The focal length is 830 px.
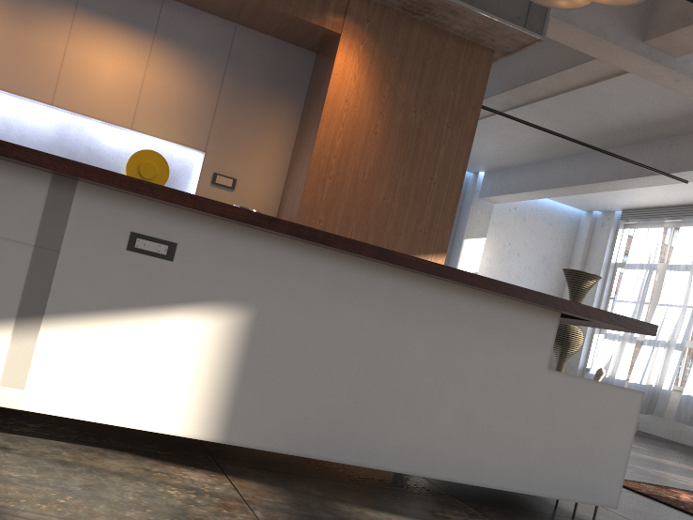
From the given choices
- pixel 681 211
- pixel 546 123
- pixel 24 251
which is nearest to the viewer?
pixel 24 251

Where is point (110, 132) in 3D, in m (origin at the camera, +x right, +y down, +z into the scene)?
(-1.57, -0.84, 5.76)

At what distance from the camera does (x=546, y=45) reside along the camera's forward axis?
8427mm

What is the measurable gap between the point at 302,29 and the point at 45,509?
4030 mm

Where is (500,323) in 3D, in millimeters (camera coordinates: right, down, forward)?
(651, 266, 3460)

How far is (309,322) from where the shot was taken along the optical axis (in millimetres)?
3197

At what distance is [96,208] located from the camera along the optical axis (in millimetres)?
2955

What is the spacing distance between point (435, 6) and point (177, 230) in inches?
117

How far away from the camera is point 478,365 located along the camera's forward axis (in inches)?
135

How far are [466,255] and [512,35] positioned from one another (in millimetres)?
10343

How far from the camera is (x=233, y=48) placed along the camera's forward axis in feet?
19.0

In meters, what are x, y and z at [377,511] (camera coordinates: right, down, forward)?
(0.12, 0.93, 3.03)

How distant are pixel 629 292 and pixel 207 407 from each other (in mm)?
13180

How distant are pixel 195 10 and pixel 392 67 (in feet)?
4.43

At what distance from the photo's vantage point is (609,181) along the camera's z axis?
11.7 meters

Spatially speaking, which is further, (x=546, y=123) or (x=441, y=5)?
(x=546, y=123)

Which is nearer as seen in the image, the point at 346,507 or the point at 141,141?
the point at 346,507

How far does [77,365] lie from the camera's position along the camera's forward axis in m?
2.94

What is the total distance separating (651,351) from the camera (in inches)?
544

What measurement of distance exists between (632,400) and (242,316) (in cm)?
183

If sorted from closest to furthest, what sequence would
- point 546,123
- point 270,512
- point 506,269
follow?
point 270,512
point 546,123
point 506,269

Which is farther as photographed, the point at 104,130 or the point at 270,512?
the point at 104,130

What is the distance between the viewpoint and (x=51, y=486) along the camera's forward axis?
2410 millimetres
